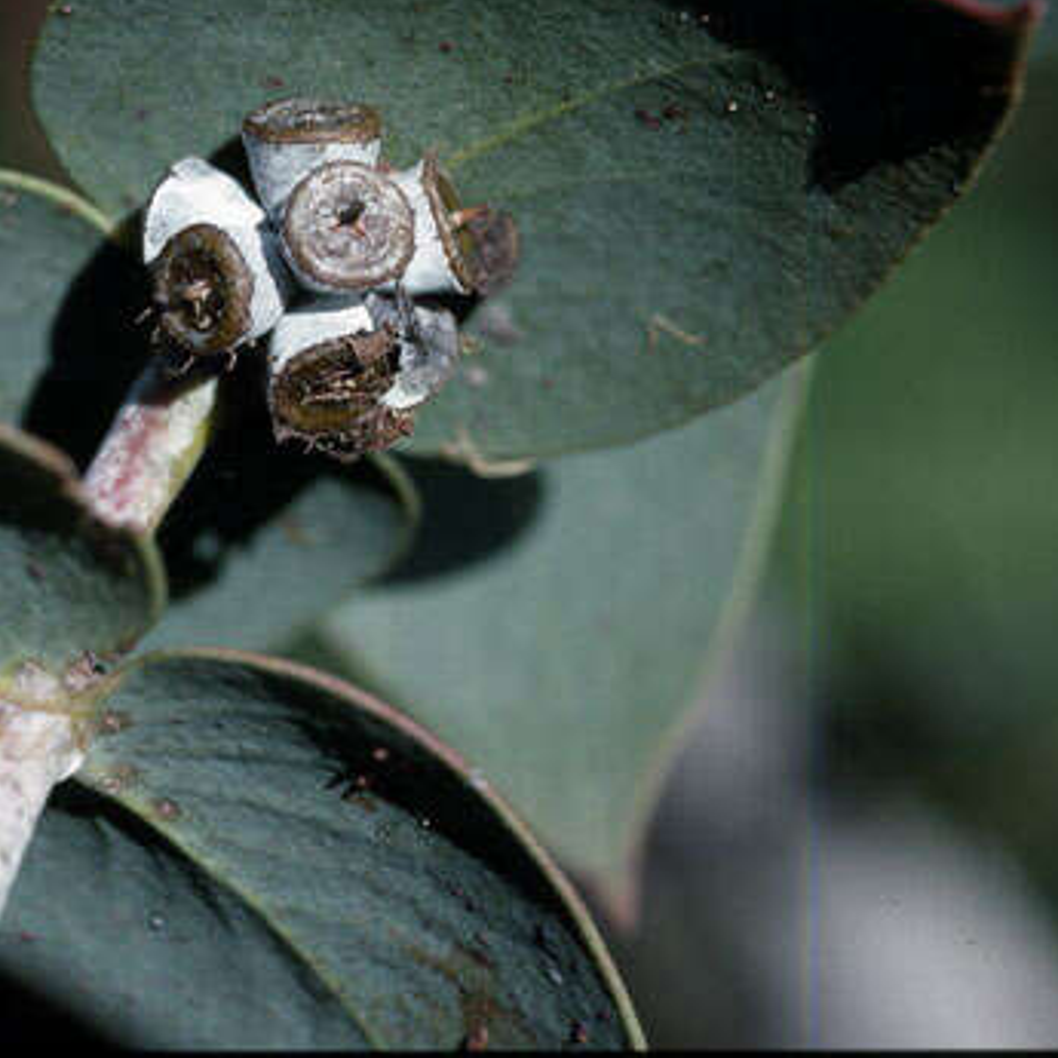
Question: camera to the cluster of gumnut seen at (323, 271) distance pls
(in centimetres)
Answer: 12.2

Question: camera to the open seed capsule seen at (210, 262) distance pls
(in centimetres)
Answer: 12.3

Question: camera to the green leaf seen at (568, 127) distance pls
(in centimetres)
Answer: 12.7

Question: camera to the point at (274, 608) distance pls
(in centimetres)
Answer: 15.0

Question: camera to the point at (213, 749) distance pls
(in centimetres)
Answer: 12.7

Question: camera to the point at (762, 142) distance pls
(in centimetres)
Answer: 12.3

